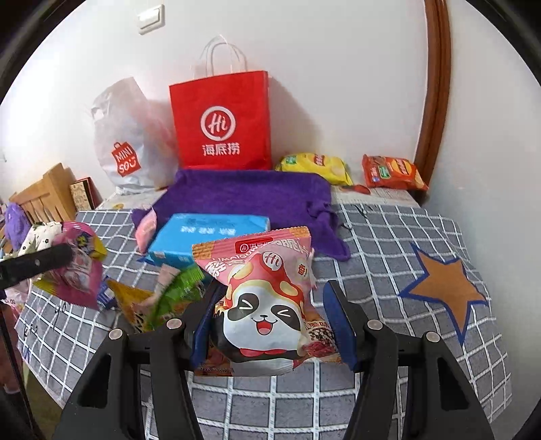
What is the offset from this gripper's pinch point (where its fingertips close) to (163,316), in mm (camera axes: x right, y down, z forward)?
(-112, 49, 45)

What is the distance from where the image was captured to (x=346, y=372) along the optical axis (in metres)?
0.17

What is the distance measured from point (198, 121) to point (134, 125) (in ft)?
0.55

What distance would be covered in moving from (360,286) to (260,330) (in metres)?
0.22

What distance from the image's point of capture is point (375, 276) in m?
0.26

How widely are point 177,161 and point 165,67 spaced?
29.2 cm

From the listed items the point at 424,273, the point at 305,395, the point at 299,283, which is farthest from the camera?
the point at 424,273

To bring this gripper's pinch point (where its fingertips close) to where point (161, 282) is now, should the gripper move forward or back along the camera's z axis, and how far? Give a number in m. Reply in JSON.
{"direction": "forward", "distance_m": 0.082}

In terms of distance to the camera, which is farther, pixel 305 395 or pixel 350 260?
pixel 350 260

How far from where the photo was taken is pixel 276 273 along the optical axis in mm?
94

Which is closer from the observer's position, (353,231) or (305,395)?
(305,395)

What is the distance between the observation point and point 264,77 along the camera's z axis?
0.35m

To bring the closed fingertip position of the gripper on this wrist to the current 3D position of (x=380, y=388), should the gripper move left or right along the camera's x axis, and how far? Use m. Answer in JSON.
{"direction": "right", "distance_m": 0.030}

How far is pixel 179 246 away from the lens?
0.797ft

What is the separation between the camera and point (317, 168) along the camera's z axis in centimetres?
48.6

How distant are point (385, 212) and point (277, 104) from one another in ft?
1.24

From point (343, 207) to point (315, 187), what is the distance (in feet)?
0.24

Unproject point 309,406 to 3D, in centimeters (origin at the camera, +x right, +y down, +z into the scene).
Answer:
(3.3, 16.7, 14.4)

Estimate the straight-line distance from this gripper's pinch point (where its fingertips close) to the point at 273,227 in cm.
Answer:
18.3

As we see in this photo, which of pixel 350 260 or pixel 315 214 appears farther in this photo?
pixel 315 214

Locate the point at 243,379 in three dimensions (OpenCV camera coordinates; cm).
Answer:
(-3.1, 14.7, 16.5)

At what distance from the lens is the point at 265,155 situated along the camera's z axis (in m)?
0.47

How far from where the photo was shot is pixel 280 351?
73mm

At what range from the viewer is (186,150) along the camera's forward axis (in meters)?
0.47

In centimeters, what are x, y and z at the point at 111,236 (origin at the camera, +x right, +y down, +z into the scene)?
(-34.5, 1.4, 34.0)

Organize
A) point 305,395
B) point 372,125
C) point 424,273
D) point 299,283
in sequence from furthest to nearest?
point 372,125
point 424,273
point 305,395
point 299,283

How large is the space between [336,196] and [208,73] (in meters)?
0.46
